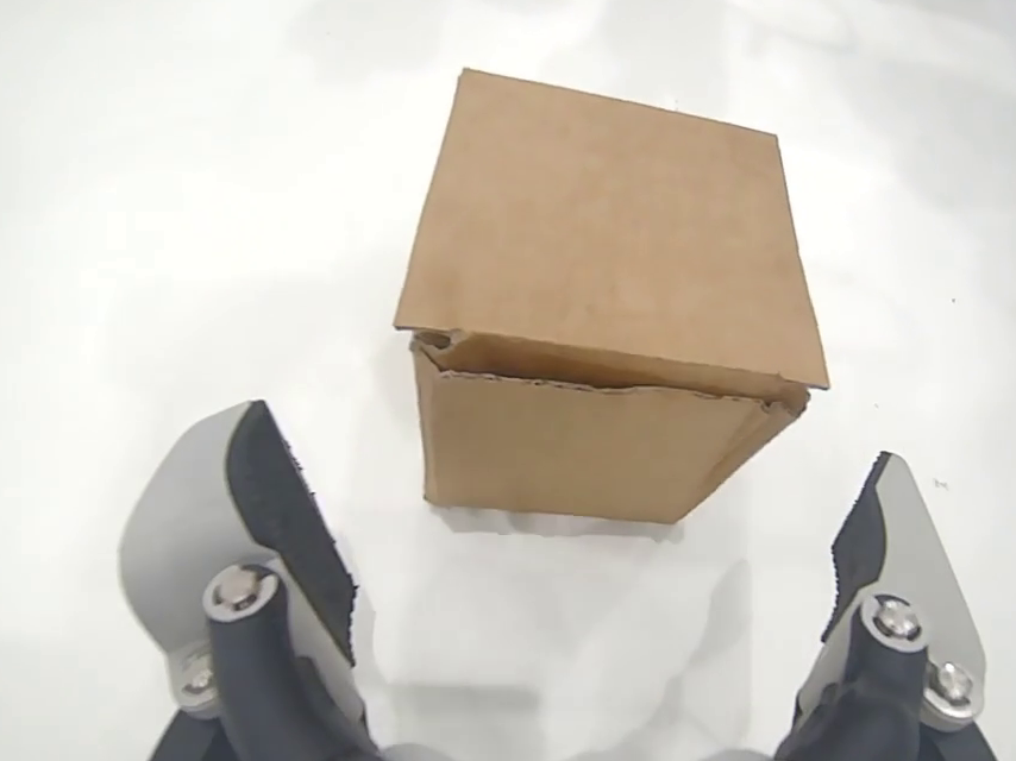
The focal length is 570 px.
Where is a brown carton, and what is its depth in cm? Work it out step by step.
Pixel: (606, 309)
Edges: (407, 277), (823, 363)
Apparent span = sqrt((823 - 407)^2 + (363 - 277)^2) = 425 px
Real span ≈ 7.9 cm
Depth = focal length * real span / apparent span = 570 * 7.9 / 425 = 10.6 cm
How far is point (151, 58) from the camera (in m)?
0.224
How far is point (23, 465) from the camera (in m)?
0.154
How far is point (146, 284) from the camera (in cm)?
18.3
